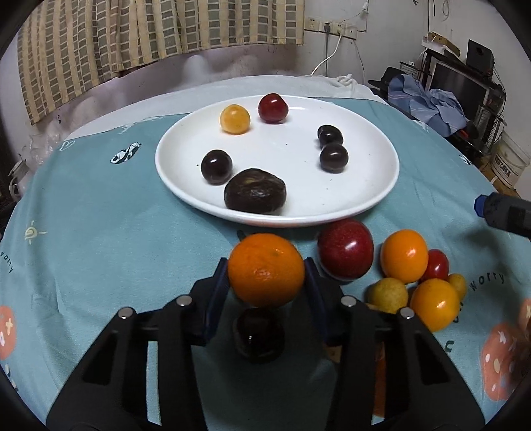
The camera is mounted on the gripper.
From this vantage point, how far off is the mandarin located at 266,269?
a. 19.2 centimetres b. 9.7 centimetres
b
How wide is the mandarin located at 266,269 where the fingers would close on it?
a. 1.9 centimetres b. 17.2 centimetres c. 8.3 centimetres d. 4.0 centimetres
d
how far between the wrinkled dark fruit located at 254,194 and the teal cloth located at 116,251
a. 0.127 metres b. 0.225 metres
a
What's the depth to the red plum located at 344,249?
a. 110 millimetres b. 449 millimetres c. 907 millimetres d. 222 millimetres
a
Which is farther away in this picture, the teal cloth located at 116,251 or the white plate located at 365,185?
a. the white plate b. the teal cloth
a
